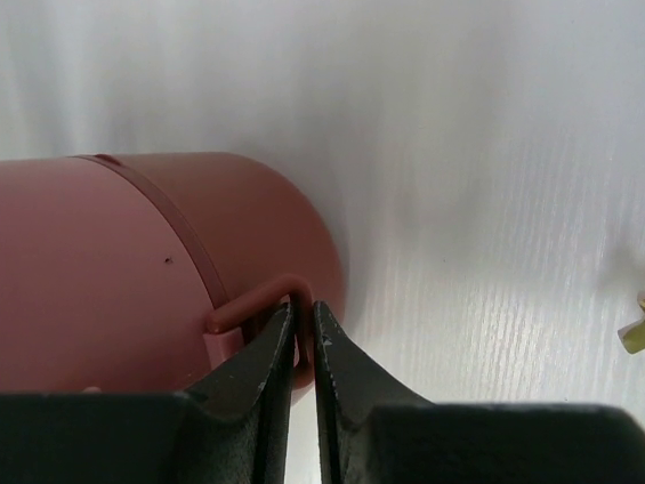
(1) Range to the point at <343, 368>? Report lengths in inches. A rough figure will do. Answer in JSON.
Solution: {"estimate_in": 4}
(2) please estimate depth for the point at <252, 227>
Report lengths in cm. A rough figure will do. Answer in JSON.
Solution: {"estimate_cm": 16}
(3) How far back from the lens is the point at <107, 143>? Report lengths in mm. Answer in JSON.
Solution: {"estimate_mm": 305}
